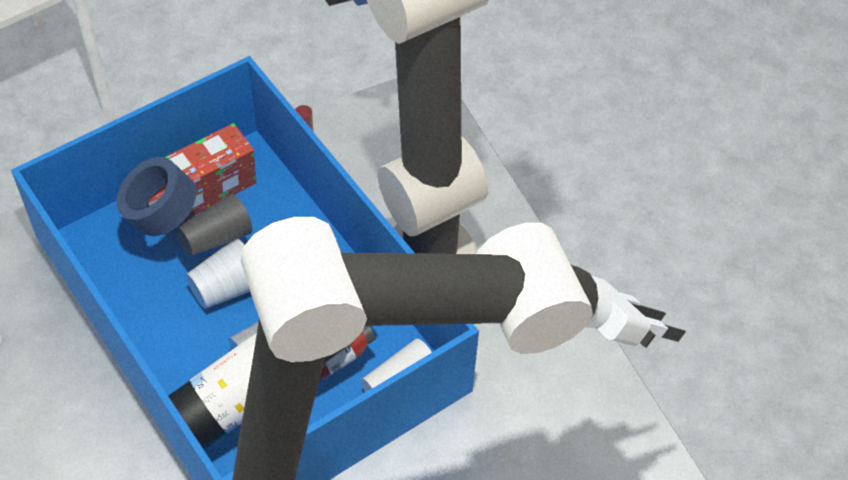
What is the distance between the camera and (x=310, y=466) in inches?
69.61

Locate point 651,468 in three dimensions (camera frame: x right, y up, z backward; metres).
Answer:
(0.318, -0.320, -1.860)

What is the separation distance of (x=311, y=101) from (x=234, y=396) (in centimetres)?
173.2

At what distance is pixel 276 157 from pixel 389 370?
470 millimetres

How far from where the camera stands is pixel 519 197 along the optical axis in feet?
6.974

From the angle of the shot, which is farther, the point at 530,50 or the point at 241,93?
the point at 530,50

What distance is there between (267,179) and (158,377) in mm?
386

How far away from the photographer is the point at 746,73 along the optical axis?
348.4cm

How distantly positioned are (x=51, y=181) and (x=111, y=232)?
0.134 m

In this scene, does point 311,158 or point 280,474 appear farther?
point 311,158

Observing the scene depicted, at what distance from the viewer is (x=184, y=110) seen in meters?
2.045

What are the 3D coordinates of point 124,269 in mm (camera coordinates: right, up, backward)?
(-456, -45, -2027)

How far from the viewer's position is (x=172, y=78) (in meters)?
3.431

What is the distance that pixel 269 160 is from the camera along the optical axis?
2154mm

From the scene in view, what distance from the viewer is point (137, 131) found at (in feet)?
6.609

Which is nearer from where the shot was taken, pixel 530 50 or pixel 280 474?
pixel 280 474

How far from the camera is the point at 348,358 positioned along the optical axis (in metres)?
1.861

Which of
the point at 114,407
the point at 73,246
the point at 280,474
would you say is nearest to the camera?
the point at 280,474

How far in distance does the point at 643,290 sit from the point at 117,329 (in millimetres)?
1605

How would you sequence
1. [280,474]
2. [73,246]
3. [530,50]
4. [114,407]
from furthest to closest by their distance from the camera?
[530,50], [73,246], [114,407], [280,474]

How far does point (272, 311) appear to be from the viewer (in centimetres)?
116.7

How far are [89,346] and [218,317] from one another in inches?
7.54

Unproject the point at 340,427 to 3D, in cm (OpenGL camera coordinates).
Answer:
(-10.9, -24.5, -173.7)
